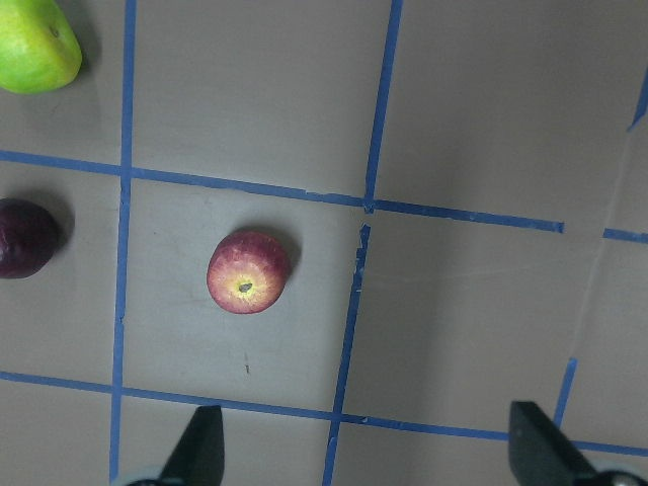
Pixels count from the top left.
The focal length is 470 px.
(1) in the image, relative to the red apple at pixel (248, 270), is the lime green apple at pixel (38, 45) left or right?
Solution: Left.
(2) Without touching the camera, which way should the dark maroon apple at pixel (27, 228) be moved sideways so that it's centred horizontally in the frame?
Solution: Right.
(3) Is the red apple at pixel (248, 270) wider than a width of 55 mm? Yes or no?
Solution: Yes.
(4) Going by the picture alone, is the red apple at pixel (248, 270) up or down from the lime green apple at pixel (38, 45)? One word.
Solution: Down.
